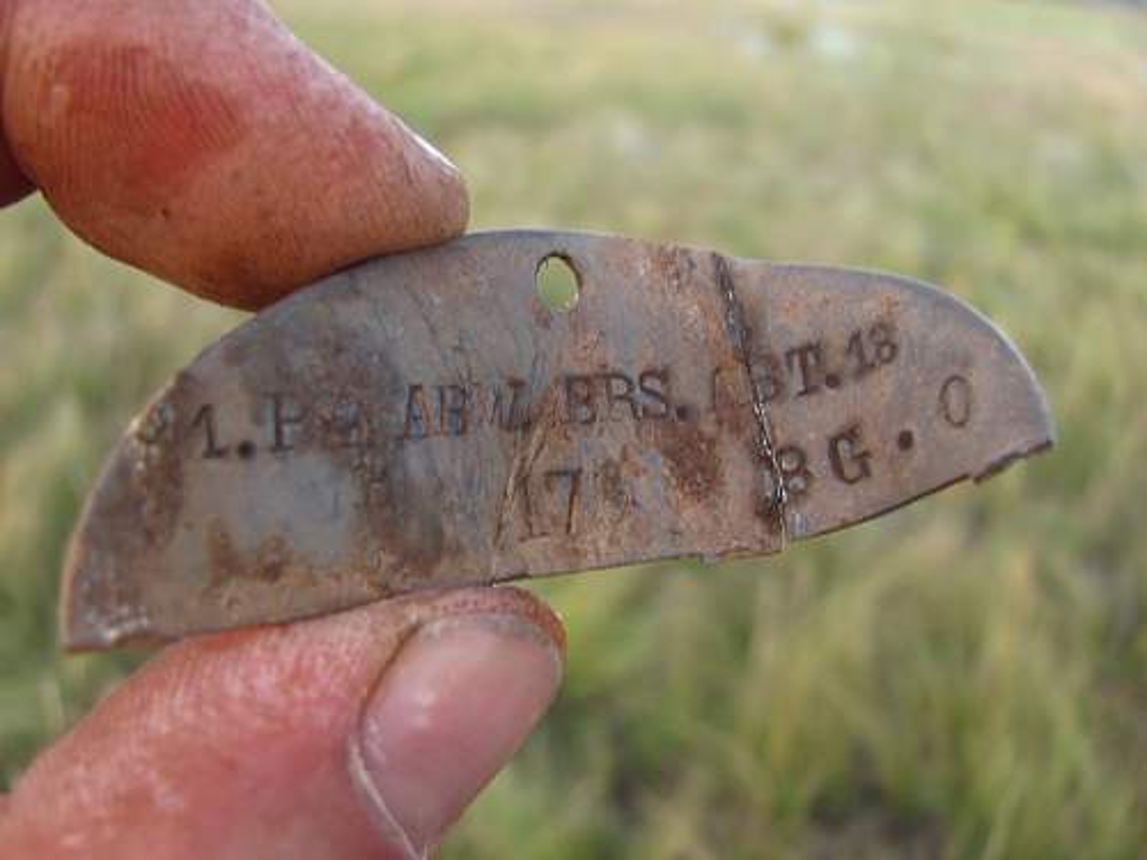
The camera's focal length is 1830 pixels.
Need depth of pixel (x=1035, y=420) from the camera. Answer in centimetres. Reply in plain English.
Answer:
I'd estimate 12.6 cm.
Need depth of the rusty metal dog tag near (x=533, y=432) from the camera. Answer in centimetres. Reply in plain English.
Answer:
I'd estimate 12.5 cm.
Need depth of pixel (x=253, y=496) from the camera. Answer in centimetres. Reply in plain English.
Answer:
I'd estimate 11.7 cm.
Need depth of pixel (x=654, y=533) from the camera. Answer in centimetres. Reply in plain English.
Answer:
I'd estimate 12.6 cm.
Need depth of pixel (x=517, y=615) from the camera. Answer in centimetres. Reply in plain English.
Answer:
I'd estimate 11.9 cm.
Say how far the rusty metal dog tag near (x=533, y=432) is from pixel (x=253, y=496). Answer in centimetres. Reply in plain English.
Answer:
About 2.0 cm apart.
